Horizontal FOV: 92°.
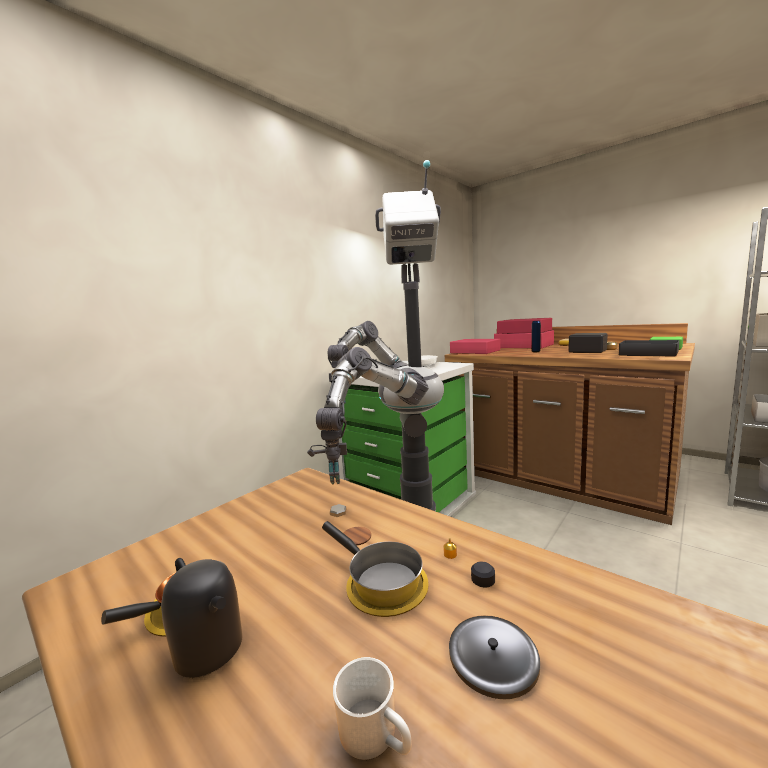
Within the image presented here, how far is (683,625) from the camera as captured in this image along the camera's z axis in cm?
62.8

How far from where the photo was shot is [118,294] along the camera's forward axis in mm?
1709

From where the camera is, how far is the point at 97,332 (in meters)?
1.660

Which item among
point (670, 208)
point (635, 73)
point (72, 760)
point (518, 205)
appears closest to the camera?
point (72, 760)

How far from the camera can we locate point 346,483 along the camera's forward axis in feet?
4.087

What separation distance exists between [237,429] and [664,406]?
8.265 ft

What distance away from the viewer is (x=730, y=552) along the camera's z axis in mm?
2021

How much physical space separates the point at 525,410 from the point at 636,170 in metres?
2.333

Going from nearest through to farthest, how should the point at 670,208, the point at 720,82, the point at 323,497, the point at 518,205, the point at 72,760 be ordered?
the point at 72,760 < the point at 323,497 < the point at 720,82 < the point at 670,208 < the point at 518,205

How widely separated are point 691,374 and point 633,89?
2220 mm

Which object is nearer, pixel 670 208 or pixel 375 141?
pixel 375 141

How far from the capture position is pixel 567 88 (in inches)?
90.95

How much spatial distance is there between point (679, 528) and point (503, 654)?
2362 millimetres

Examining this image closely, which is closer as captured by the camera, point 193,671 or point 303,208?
point 193,671

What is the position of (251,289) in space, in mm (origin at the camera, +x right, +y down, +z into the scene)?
(-788, -562, 2206)

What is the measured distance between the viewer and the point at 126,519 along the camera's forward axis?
1799 millimetres

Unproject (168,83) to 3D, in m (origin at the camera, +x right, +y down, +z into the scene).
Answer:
(-1.047, -1.460, 1.802)

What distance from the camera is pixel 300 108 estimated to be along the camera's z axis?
233.2cm

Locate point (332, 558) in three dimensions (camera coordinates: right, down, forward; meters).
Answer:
(-0.120, 0.407, 0.864)

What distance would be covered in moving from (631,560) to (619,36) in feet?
8.947

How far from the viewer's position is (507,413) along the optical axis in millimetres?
2811

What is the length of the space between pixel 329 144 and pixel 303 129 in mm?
221

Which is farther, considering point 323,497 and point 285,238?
point 285,238
